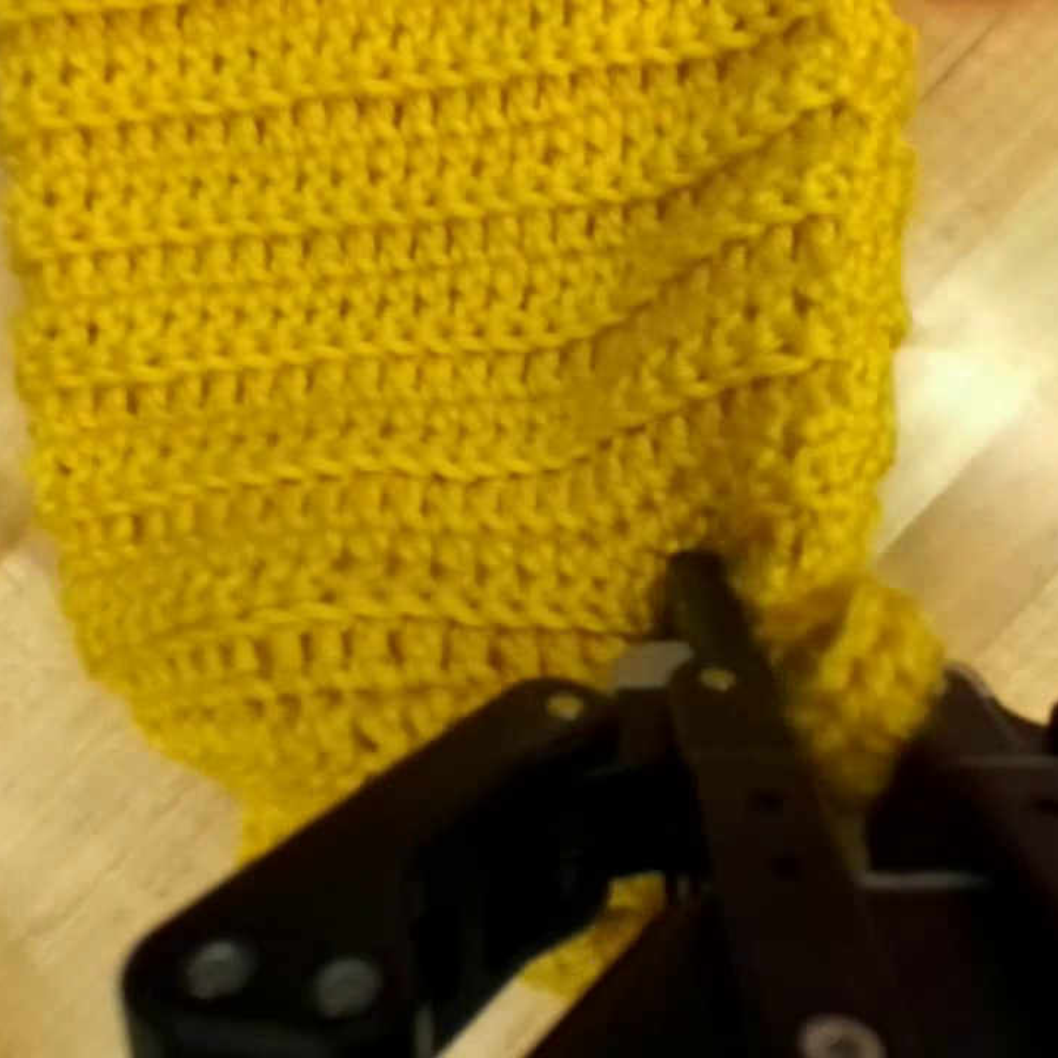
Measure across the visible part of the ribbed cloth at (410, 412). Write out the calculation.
Real size ≈ 14.8 cm
Opposite edges: (29, 431), (891, 389)
Size in the image = sqrt((891 - 29)^2 + (431 - 389)^2) = 863 px
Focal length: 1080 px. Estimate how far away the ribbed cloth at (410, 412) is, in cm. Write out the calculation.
Depth = focal length * real size / size in the image = 1080 * 14.8 / 863 = 18.5 cm
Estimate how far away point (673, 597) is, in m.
0.17
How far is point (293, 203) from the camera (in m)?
0.19
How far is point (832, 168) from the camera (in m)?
0.17
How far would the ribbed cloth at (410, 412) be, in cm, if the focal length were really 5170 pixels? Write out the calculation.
Depth = focal length * real size / size in the image = 5170 * 14.8 / 863 = 88.7 cm
